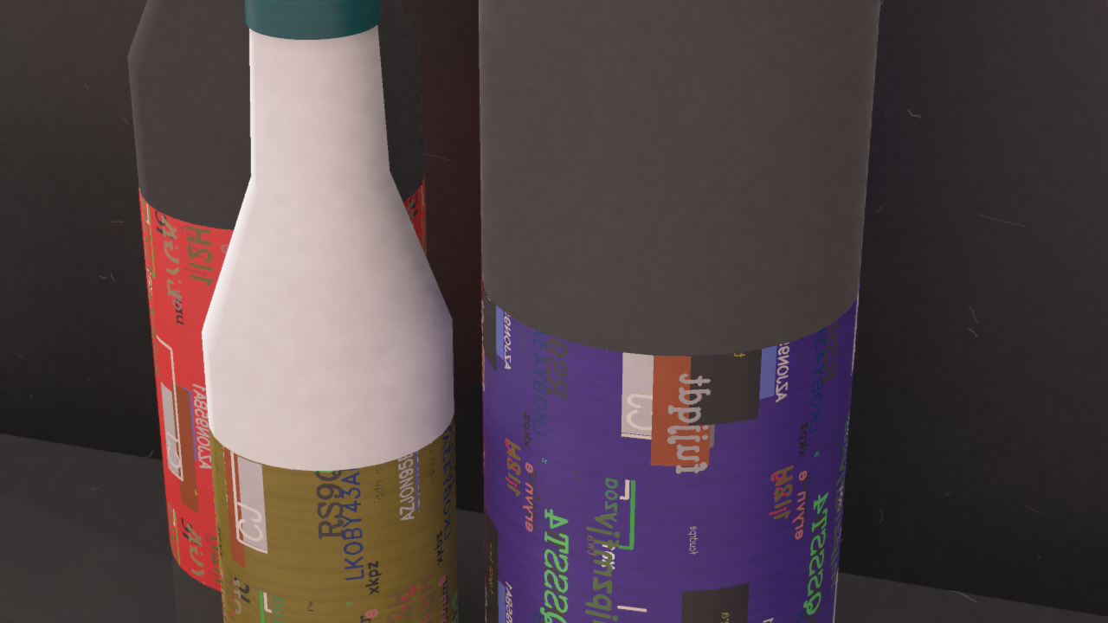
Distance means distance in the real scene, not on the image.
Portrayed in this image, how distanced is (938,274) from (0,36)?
1.022 feet

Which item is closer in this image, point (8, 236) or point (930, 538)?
point (930, 538)

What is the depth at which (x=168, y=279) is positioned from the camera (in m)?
0.521

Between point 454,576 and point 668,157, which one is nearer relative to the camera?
point 668,157

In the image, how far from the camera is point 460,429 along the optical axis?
2.165ft

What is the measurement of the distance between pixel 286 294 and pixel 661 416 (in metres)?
0.090

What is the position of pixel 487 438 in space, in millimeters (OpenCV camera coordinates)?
(-16, 30, 474)

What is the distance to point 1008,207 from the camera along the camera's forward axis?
22.55 inches

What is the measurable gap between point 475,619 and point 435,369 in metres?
0.164

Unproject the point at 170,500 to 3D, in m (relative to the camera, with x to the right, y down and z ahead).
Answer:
(-0.107, 0.053, 0.560)

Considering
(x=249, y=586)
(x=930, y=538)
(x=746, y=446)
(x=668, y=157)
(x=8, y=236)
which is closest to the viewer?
(x=668, y=157)

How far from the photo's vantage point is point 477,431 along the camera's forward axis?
658 millimetres

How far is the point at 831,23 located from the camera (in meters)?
0.409

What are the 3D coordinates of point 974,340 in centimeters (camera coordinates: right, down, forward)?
(12.5, 0.9, 59.2)

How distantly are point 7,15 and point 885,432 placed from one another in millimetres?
311

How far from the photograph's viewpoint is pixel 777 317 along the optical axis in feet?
1.411

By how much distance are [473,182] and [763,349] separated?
0.684ft

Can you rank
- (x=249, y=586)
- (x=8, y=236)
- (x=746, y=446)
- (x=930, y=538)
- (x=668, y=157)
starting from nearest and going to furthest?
(x=668, y=157)
(x=746, y=446)
(x=249, y=586)
(x=930, y=538)
(x=8, y=236)

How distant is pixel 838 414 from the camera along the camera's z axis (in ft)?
1.506

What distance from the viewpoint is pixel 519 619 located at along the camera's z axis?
476 millimetres

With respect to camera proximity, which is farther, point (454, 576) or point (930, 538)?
point (930, 538)

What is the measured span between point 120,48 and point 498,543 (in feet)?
0.816

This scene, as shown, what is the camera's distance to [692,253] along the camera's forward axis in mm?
418
